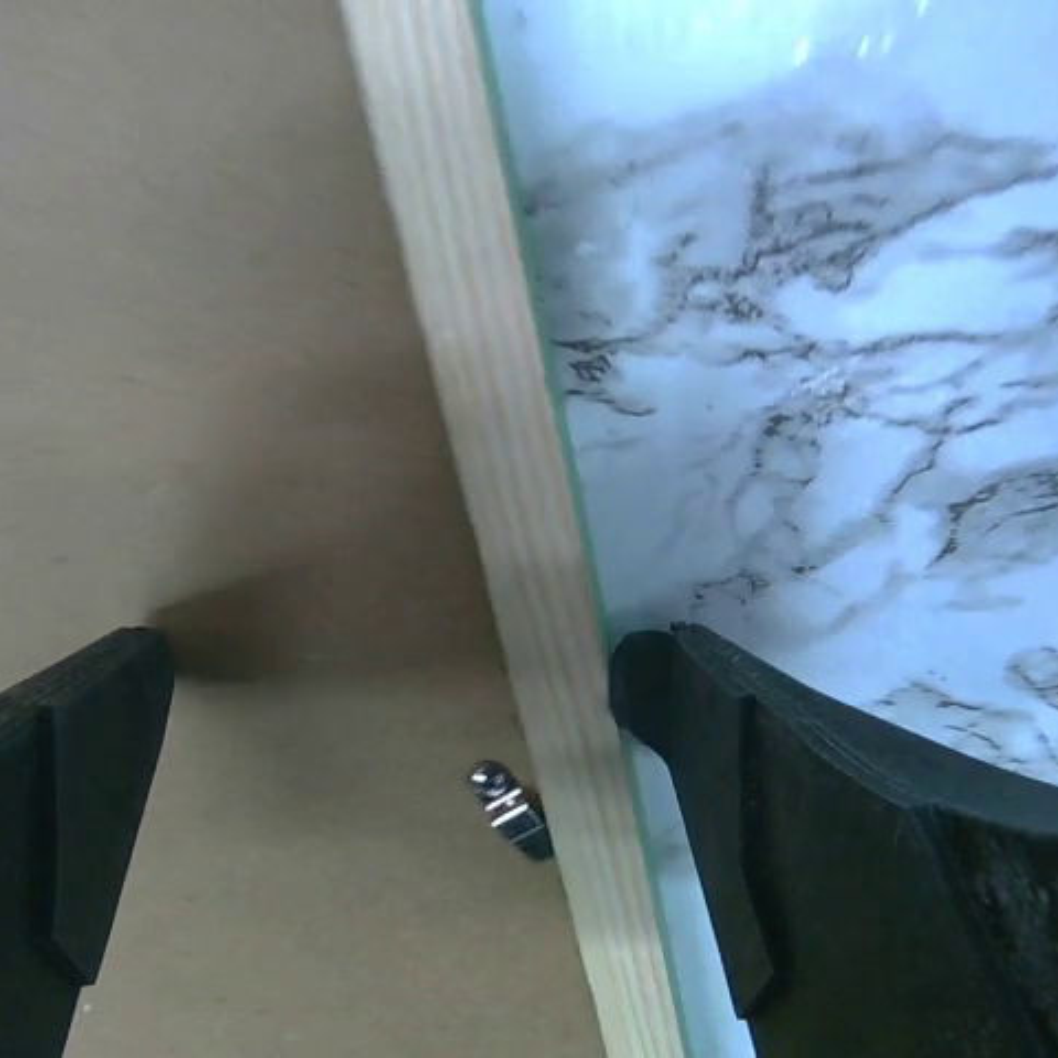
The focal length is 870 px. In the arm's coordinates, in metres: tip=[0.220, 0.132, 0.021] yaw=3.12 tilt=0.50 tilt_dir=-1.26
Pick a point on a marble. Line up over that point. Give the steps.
Marble: pixel (832, 232)
Going straight down, the gripper lands at: (413, 638)
Offset right in the picture ≈ 0.061 m
Offset up in the picture ≈ 0.067 m
Picture right, in the arm's axes = (cos(yaw), sin(yaw)) = (cos(3.12), sin(3.12)) = (-1.000, 0.022)
Picture up, in the arm's axes = (-sin(yaw), cos(yaw)) = (-0.022, -1.000)
Move = offset right × picture right + offset up × picture up = 0.061 × (-1.000, 0.022) + 0.067 × (-0.022, -1.000) = (-0.062, -0.066) m
New position = tip + move = (0.220, 0.132) + (-0.062, -0.066) = (0.158, 0.066) m
Distance to move = √((-0.062)² + (-0.066)²) = 0.091 m
Lined up before the move (within 0.02 m)? 0.091 ≥ 0.02, so no
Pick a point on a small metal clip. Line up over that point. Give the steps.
Small metal clip: pixel (514, 810)
Going straight down, the gripper lands at: (413, 638)
Offset right in the picture ≈ 0.019 m
Offset up in the picture ≈ -0.036 m
Picture right, in the arm's axes = (cos(yaw), sin(yaw)) = (cos(3.12), sin(3.12)) = (-1.000, 0.022)
Picture up, in the arm's axes = (-sin(yaw), cos(yaw)) = (-0.022, -1.000)
Move = offset right × picture right + offset up × picture up = 0.019 × (-1.000, 0.022) + (-0.036) × (-0.022, -1.000) = (-0.018, 0.036) m
New position = tip + move = (0.220, 0.132) + (-0.018, 0.036) = (0.202, 0.168) m
Distance to move = √((-0.018)² + 0.036²) = 0.040 m
Lined up before the move (within 0.02 m)? 0.040 ≥ 0.02, so no
